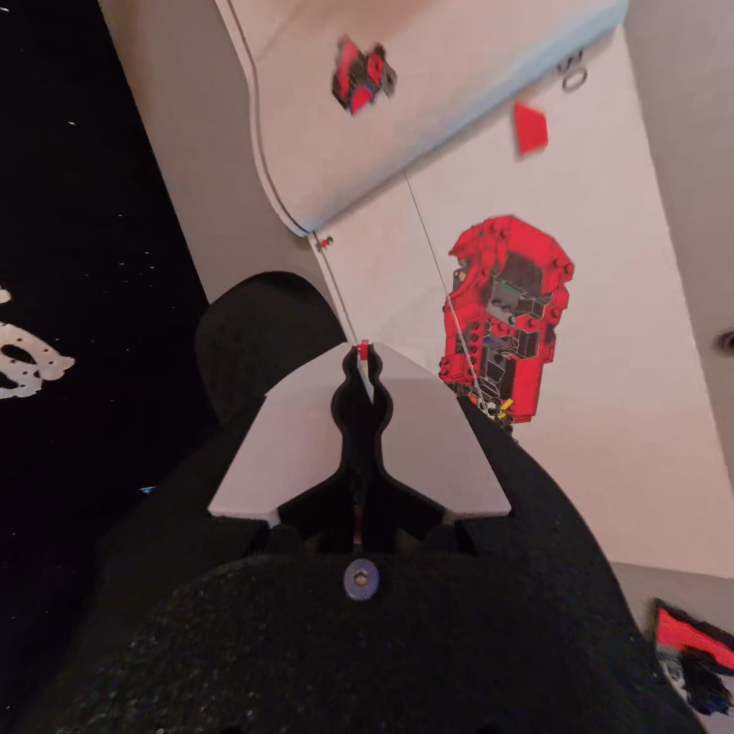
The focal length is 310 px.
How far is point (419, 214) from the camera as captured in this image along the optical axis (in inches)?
4.98

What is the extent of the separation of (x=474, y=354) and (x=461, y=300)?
2.4 centimetres

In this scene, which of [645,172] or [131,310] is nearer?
[645,172]

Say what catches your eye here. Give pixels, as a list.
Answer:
- tiny red lego brick (363, 348)

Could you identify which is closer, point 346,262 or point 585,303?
point 585,303

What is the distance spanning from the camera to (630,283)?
0.100m

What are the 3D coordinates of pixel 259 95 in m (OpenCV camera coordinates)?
(-0.049, -0.122, 0.139)

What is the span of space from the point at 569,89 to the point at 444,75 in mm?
38

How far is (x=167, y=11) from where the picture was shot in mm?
160

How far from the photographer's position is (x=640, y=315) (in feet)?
0.333

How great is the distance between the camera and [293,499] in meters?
0.066

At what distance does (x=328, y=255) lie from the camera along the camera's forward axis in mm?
154

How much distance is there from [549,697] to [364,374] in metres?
0.130

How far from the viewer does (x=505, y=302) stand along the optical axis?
12.0 cm

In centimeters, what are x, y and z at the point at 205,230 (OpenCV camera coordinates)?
(-10.3, -8.7, 19.6)

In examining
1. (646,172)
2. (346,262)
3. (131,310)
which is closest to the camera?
(646,172)

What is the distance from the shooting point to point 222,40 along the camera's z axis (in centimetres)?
14.9

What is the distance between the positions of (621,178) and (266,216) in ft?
0.504
